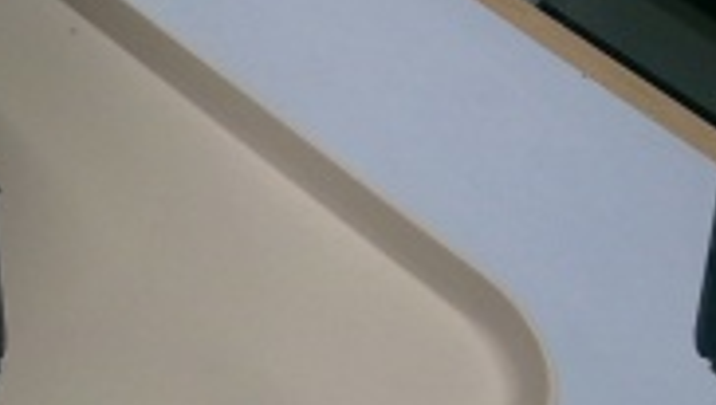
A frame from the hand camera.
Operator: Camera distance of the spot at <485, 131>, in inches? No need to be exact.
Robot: 14 in
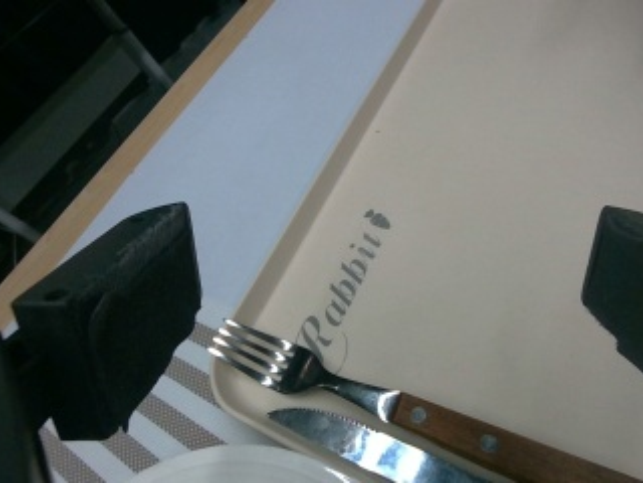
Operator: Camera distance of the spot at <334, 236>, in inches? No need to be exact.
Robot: 10 in
